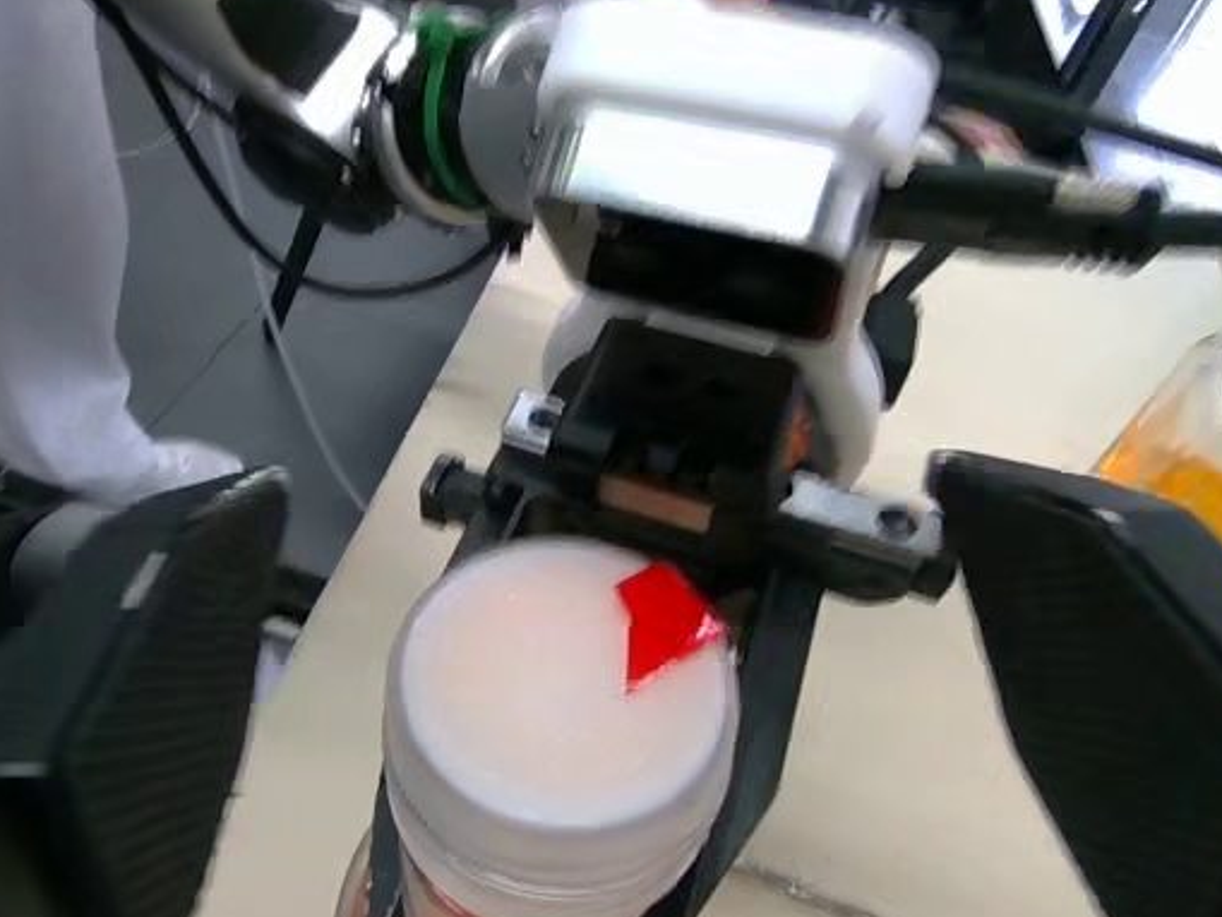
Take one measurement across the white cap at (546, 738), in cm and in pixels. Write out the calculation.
Real size ≈ 3.7 cm
Opposite edges: (385, 738), (733, 738)
Size in the image = 733 - 385 = 348 px
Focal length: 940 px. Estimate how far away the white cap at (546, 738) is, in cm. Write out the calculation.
Depth = focal length · real size / size in the image = 940 · 3.7 / 348 = 10.0 cm
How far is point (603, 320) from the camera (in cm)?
16.6
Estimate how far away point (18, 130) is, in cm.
78.4
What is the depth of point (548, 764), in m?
0.095
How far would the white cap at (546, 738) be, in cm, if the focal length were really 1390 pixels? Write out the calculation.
Depth = focal length · real size / size in the image = 1390 · 3.7 / 348 = 14.8 cm
